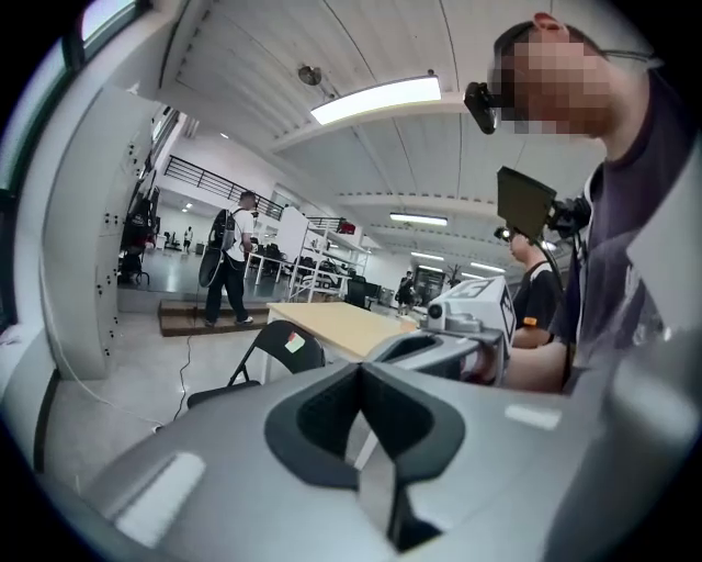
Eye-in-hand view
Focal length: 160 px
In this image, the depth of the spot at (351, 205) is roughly 3.70 m.
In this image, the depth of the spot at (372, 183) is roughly 2.92 m.
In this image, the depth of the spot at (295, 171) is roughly 2.62 m.
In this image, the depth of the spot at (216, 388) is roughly 0.92 m.
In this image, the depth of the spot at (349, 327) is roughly 1.06 m.
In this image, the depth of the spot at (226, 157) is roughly 4.95 m.
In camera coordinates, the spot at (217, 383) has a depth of 0.97 m.
